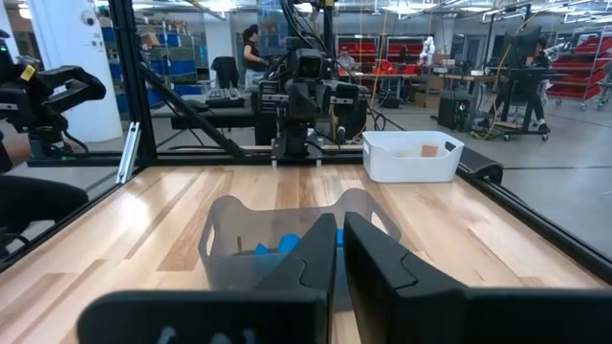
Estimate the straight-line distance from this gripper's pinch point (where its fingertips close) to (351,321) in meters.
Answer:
0.239

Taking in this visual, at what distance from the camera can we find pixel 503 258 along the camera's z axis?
40.8 cm

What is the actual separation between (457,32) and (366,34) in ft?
4.138

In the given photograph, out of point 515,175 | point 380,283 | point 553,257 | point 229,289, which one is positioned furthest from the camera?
point 515,175

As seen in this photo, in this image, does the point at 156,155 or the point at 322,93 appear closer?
the point at 322,93

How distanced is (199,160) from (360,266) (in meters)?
0.730

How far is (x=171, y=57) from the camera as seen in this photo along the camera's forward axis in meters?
3.963

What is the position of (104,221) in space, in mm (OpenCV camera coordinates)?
(-330, 76, 493)

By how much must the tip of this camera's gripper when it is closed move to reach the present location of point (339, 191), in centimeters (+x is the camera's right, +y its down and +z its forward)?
(4.8, 1.6, 50.0)

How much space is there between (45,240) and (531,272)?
2.164 feet

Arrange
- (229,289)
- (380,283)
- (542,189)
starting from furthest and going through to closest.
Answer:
(542,189)
(229,289)
(380,283)

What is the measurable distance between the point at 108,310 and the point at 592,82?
5.856m

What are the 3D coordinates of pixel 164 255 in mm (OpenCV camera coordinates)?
(-193, 109, 410)

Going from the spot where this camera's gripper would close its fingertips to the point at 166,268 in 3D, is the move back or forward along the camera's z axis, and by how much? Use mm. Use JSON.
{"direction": "forward", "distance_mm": 275}

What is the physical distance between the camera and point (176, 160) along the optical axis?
74.7 cm

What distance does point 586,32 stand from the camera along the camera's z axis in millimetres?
3976

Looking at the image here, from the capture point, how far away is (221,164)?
2.472 feet

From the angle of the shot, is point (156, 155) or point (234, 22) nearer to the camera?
point (156, 155)

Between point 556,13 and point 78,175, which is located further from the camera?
point 556,13

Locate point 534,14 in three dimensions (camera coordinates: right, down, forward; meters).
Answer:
(2.892, -2.057, 3.963)

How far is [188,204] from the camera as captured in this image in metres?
0.550

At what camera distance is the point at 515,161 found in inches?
135.30

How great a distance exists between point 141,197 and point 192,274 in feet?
0.918

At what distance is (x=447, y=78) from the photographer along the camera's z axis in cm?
437.8

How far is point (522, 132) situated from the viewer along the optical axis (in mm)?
4446

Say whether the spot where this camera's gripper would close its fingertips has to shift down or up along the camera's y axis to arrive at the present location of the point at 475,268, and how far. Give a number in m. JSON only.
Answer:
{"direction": "down", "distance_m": 0.100}

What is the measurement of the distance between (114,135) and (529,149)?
5199 mm
